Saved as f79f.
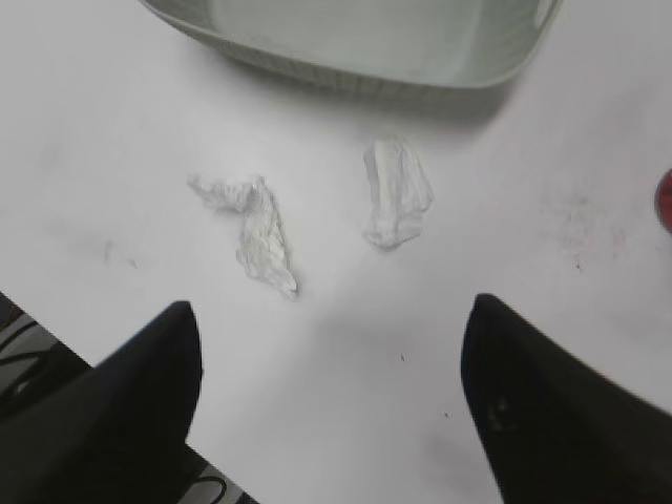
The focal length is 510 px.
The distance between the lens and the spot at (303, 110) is 13.0 inches.
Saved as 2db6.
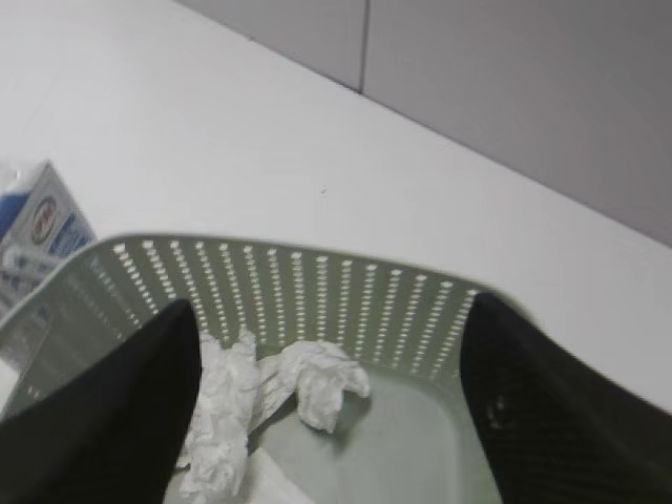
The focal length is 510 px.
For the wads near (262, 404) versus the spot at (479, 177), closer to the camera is the wads near (262, 404).
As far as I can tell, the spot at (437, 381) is 10.5 inches from the camera.
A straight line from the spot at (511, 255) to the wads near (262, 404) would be 6.9 inches long.
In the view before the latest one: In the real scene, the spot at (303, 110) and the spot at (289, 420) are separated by 8.1 inches, point to point.
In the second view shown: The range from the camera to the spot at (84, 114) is 16.4 inches.
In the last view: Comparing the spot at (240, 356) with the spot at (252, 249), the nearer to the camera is the spot at (252, 249).
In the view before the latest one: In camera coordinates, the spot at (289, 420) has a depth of 13.8 inches.
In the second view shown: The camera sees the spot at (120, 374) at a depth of 3.4 inches.
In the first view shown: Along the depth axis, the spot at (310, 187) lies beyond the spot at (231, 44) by 2.6 inches.
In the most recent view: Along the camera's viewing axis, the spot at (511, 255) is 12.7 inches out.
